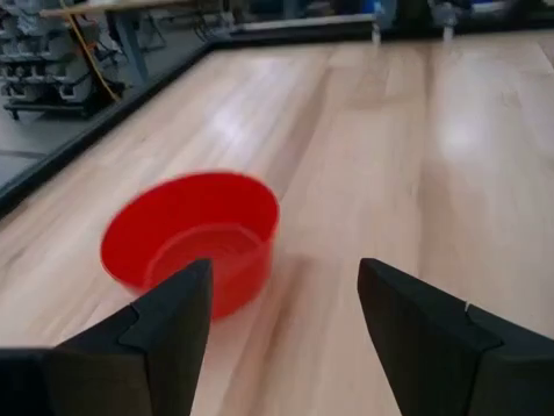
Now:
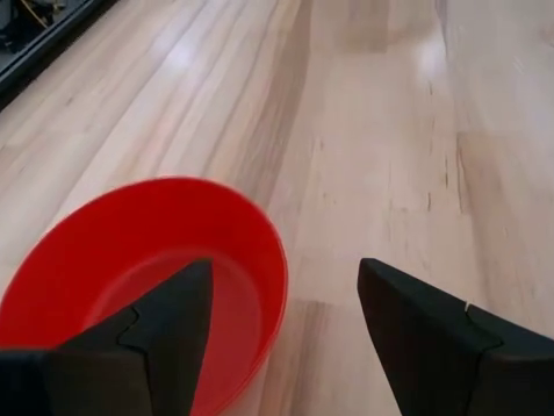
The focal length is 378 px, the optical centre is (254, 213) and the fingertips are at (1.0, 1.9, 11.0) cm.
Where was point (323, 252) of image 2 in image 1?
[314, 228]
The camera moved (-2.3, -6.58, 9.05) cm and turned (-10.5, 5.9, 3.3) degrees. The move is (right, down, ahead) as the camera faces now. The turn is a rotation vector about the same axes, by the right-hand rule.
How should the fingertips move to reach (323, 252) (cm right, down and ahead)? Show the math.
Match in image 1: (314, 228)
Lens distortion: small
With the camera's turn undone = (314, 228) rotated by (10.5, -5.9, -3.3) degrees = (274, 156)
Shift in y = 156 - 252 = -96 px
Pixels from centre = 156 - 213 = -57 px
Depth = (focal length * move down - pixels from centre * move ahead) / shift = (378 * (-6.58) - (-57) * 9.05) / (-96) = (-2487.24 - (-515.85)) / (-96) = -1971.39 / (-96) = 20.5 cm
Right of the camera = (x - centre x) * depth / focal length = (323 - 254) * 20.5 / 378 = 3.7 cm
Down from the camera = (y - centre y) * depth / focal length = (252 - 213) * 20.5 / 378 = 2.1 cm
From the fingertips = (right, down, depth) - fingertips = (3.7, 2.1, 20.5) - (1.0, 1.9, 11.0) = (2.7, 0.2, 9.5) cm
Would closing now pinch that exact spot? no
